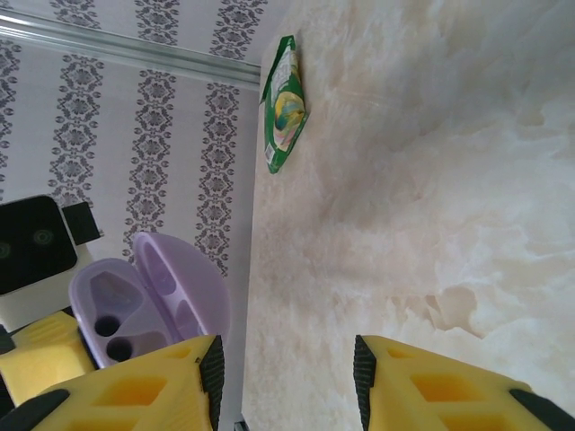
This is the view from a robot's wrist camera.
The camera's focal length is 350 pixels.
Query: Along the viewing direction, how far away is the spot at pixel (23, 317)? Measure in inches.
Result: 6.6 inches
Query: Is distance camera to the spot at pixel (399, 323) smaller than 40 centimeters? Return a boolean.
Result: True
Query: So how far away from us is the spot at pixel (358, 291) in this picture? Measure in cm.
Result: 30.7 centimeters
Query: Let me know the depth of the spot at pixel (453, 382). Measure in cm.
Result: 6.9 centimeters
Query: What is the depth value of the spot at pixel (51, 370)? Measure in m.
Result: 0.112 meters
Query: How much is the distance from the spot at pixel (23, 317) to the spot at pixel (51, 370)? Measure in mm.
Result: 77 millimeters
